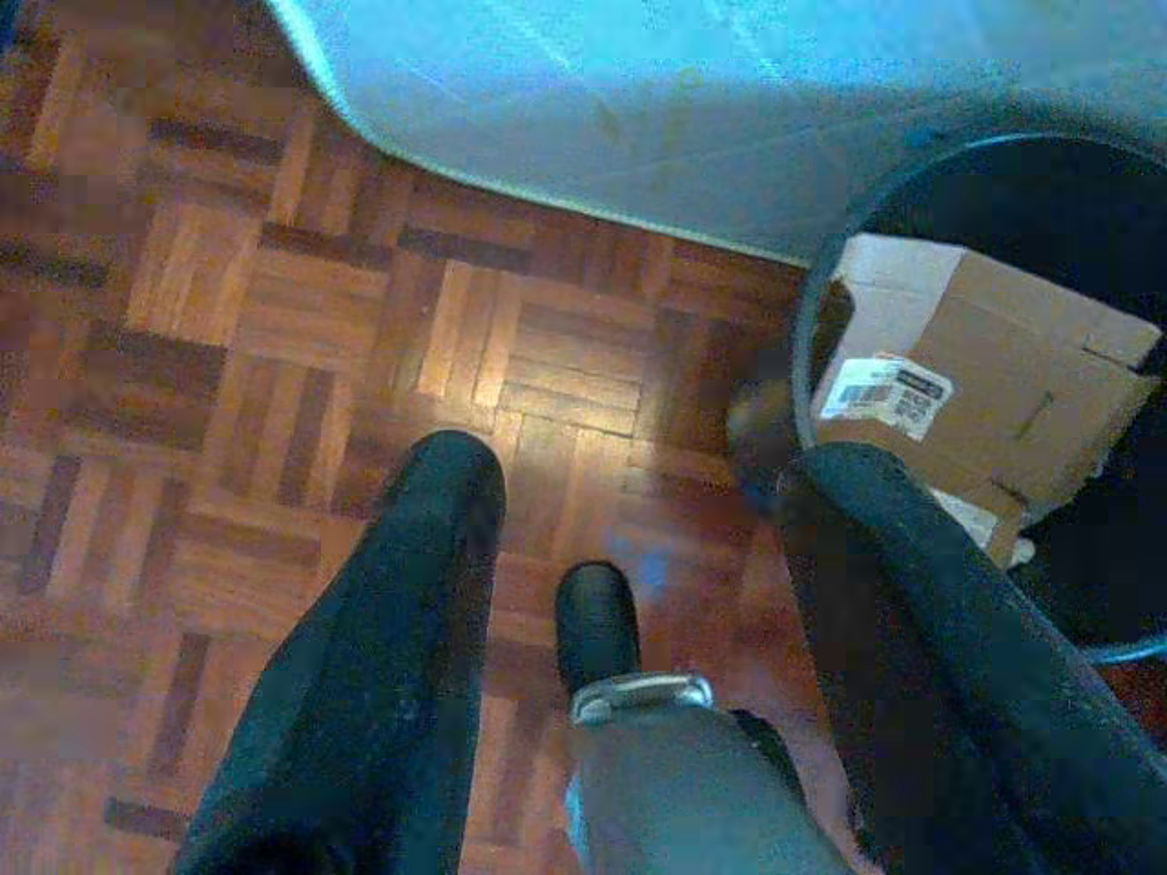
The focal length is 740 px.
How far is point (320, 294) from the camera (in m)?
0.67
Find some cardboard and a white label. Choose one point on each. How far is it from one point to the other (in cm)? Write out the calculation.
Cardboard: at (1040, 360), depth: about 48.1 cm
White label: at (898, 392), depth: about 54.5 cm
Offset across the image: about 6.9 cm
Depth offset = 54.5 - 48.1 = 6.4 cm
Straight-line distance = sqrt(offset across the image^2 + depth offset^2) = sqrt(6.9^2 + 6.4^2) = 9.4 cm
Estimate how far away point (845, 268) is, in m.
0.45
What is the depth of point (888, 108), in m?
0.44
